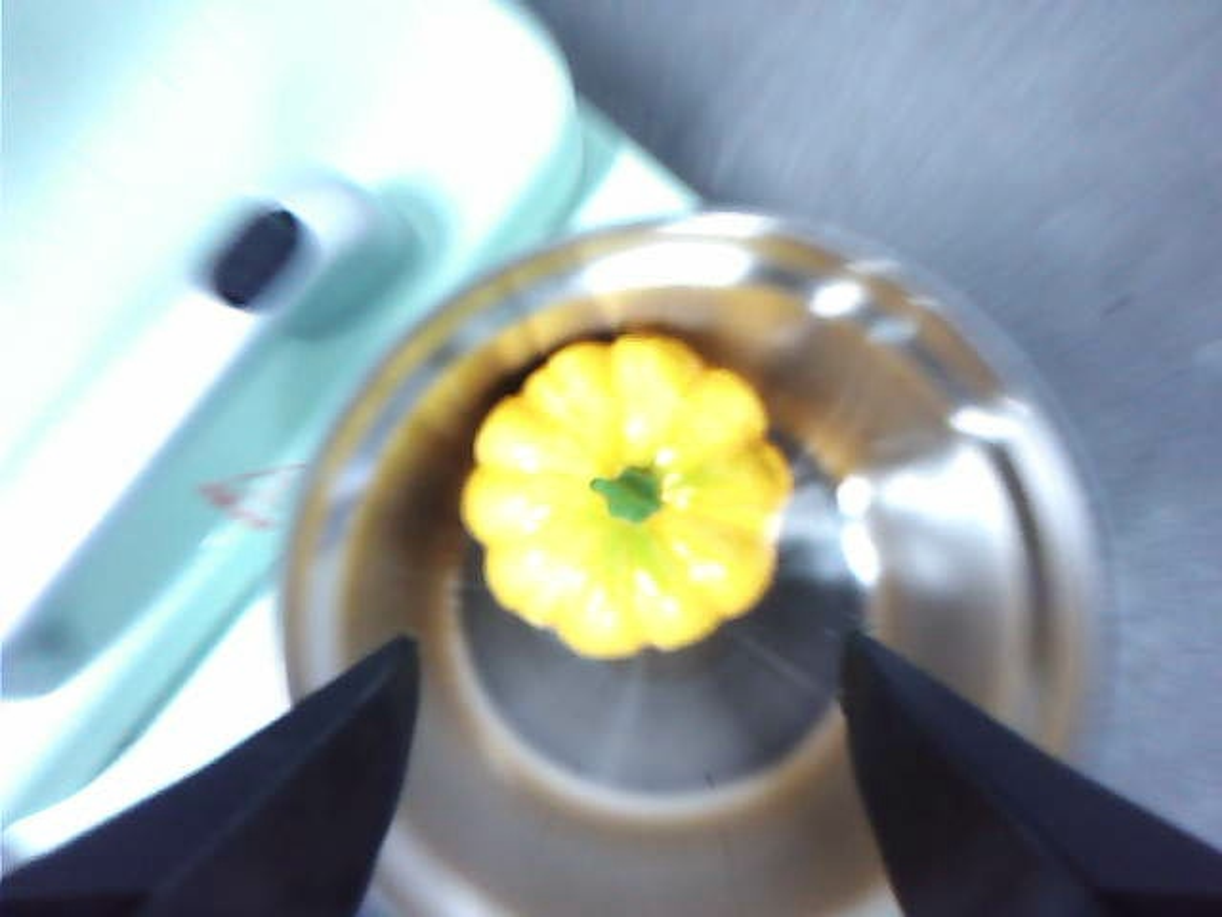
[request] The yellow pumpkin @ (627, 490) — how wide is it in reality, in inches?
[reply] 2.8 in wide.
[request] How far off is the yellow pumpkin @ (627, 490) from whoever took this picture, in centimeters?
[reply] The depth is 18.8 cm.
